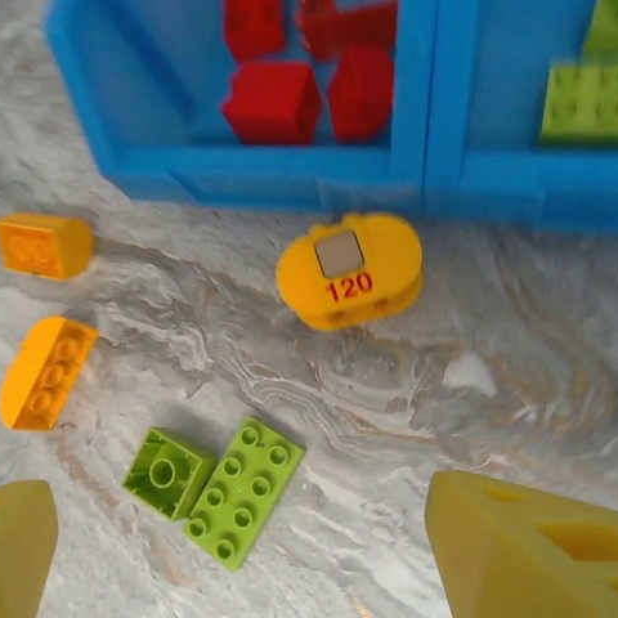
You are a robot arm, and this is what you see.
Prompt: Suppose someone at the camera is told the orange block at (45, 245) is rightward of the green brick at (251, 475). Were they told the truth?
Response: no

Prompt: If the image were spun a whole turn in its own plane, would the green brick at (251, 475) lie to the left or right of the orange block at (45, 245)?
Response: right

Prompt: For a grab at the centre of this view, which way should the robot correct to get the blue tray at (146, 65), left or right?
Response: left

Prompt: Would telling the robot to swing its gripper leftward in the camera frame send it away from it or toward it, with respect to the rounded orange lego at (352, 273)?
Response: away from it

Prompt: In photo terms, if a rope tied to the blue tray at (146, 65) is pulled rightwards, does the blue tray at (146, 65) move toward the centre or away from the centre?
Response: toward the centre

